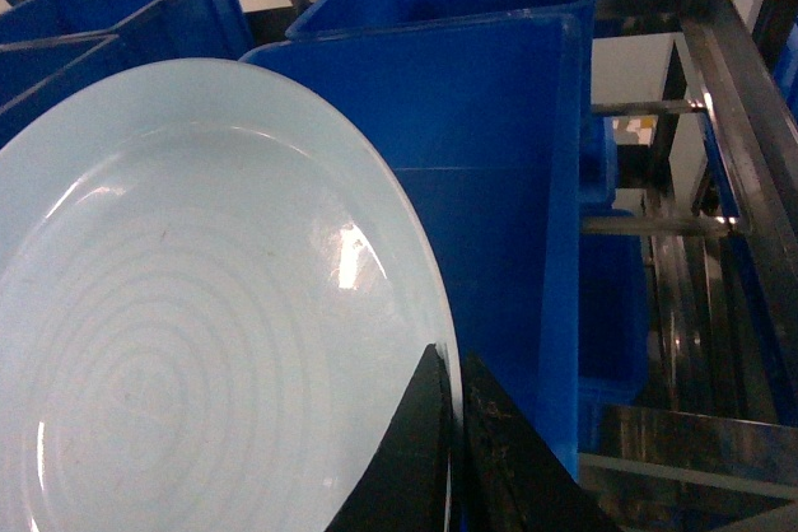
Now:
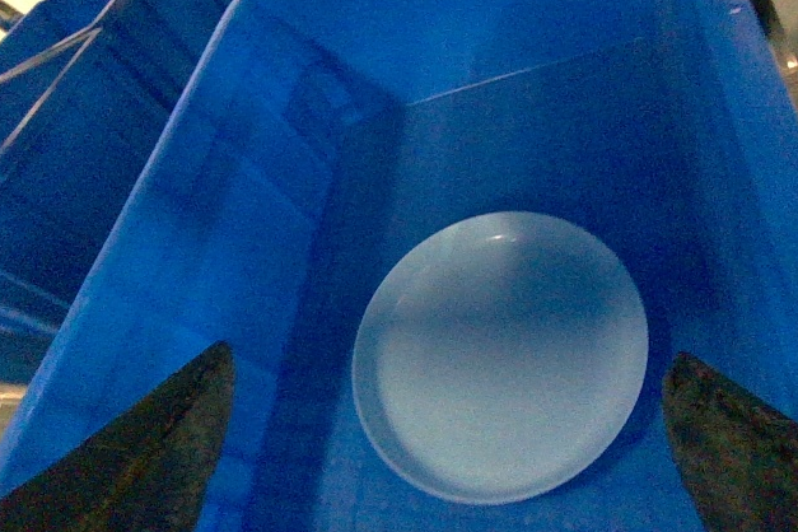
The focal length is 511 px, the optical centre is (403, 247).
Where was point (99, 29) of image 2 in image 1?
[116, 36]
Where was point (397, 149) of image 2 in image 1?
hidden
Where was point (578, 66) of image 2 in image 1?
[501, 176]
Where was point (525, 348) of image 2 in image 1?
hidden
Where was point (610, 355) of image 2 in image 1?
hidden
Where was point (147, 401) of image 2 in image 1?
on the gripper
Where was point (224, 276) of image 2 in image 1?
hidden
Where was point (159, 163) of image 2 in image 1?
hidden
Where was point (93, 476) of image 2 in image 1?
on the gripper
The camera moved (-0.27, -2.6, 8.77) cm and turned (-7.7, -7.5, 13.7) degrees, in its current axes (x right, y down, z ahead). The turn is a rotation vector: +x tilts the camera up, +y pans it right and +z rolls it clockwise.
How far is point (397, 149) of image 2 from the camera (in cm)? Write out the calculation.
Match in image 1: hidden, so can't triangulate
Estimated depth ≈ 47.9 cm
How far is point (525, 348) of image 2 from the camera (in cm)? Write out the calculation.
Match in image 1: hidden, so can't triangulate
Estimated depth ≈ 32.1 cm
